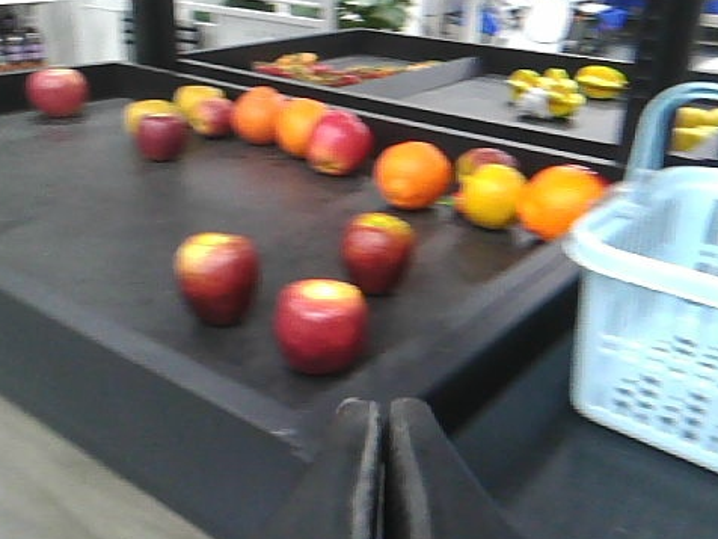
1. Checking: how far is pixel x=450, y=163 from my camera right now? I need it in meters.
roughly 1.149 meters
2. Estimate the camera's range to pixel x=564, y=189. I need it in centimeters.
roughly 87.5 centimeters
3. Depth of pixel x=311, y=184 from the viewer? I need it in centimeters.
roughly 110.8 centimeters
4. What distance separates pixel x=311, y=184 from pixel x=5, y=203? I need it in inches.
roughly 16.0 inches
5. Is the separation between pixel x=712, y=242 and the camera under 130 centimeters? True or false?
true
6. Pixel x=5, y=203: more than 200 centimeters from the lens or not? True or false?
false
